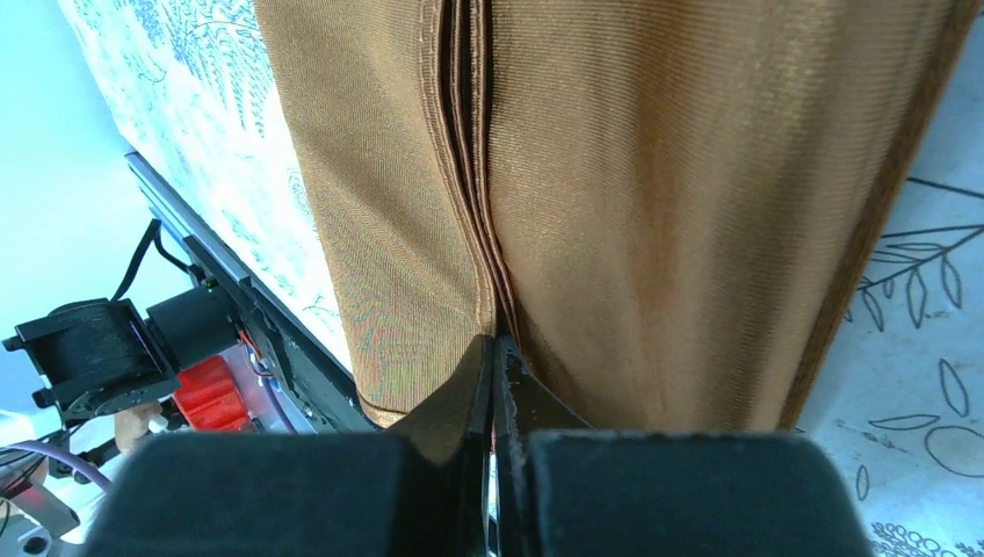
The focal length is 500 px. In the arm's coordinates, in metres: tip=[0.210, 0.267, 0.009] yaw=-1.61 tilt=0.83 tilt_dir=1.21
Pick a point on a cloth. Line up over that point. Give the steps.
Cloth: at (602, 173)
Spot straight below the gripper: (494, 345)
Error right in the picture ~ 0.029 m
Error up in the picture ~ 0.062 m
Picture right, in the arm's axes = (cos(yaw), sin(yaw)) = (cos(-1.61), sin(-1.61)) = (-0.039, -0.999)
Picture up, in the arm's axes = (-sin(yaw), cos(yaw)) = (0.999, -0.039)
Move = error right * picture right + error up * picture up = 0.029 * (-0.039, -0.999) + 0.062 * (0.999, -0.039) = (0.061, -0.031) m
Goal = tip + move = (0.210, 0.267) + (0.061, -0.031) = (0.271, 0.236) m
Length of the move = sqrt(0.061**2 + (-0.031)**2) = 0.068 m
Lined up to begin with (within 0.02 m)? 0.068 >= 0.02, so no
